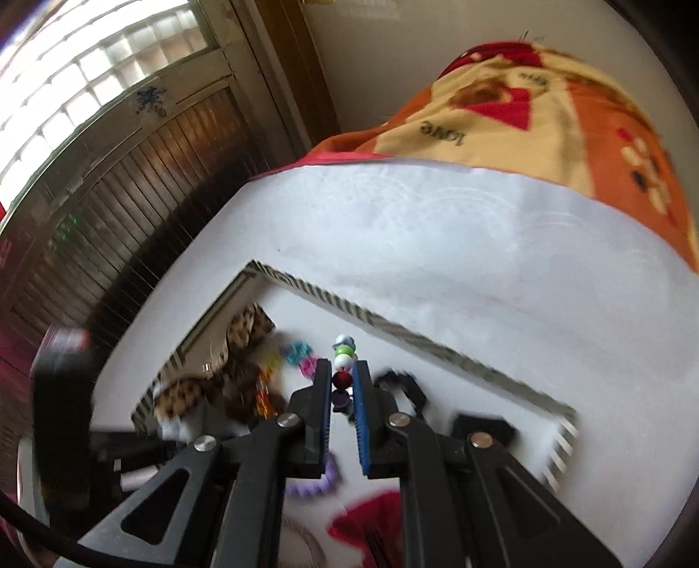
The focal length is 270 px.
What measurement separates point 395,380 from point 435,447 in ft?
0.420

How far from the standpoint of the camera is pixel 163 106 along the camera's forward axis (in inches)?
11.87

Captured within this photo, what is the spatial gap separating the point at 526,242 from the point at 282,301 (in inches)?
9.57

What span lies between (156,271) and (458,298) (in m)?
0.516

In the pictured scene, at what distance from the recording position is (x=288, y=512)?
0.512ft

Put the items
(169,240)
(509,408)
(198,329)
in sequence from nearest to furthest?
(509,408)
(198,329)
(169,240)

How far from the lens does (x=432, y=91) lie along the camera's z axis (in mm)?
316

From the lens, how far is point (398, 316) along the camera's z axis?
0.755 ft

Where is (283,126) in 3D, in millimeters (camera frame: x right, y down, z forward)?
(-131, -417, 543)

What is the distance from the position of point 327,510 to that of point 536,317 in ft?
0.733

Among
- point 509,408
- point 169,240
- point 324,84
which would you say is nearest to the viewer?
point 509,408

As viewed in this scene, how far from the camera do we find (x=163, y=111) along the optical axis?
0.306 metres

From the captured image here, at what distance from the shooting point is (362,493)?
156mm

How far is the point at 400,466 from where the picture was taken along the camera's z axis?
0.215ft

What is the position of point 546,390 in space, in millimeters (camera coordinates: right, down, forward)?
(165, 73, 154)

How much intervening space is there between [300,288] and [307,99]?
54.1cm

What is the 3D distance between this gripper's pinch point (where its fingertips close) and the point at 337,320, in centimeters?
11.6

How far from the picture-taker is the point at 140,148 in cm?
31.5

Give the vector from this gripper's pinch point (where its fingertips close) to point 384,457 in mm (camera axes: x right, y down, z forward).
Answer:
(13, 10, -62)

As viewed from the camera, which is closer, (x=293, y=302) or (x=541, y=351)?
(x=541, y=351)

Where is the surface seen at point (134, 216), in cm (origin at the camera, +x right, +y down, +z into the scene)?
(-36.5, -14.8, 36.3)

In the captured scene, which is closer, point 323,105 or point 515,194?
point 515,194

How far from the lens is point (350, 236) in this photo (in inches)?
10.64

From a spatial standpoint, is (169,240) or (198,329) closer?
(198,329)

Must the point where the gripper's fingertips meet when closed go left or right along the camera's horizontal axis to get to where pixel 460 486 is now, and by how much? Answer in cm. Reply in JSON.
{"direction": "right", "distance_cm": 3.5}

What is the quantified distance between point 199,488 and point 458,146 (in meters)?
0.337

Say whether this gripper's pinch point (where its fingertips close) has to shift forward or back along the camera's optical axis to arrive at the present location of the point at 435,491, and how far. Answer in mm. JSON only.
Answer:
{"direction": "back", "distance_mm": 80}
